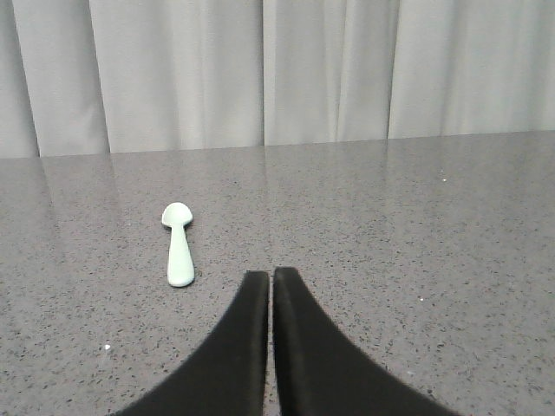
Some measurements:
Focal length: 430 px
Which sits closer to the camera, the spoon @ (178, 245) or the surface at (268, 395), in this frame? It looks like the surface at (268, 395) is nearer.
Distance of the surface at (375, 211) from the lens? Around 48.3 cm.
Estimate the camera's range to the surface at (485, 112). Roughly 80.4 cm from the viewpoint.
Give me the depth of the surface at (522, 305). Estimated at 31.4 cm.
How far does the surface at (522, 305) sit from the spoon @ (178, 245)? approx 28.2 cm
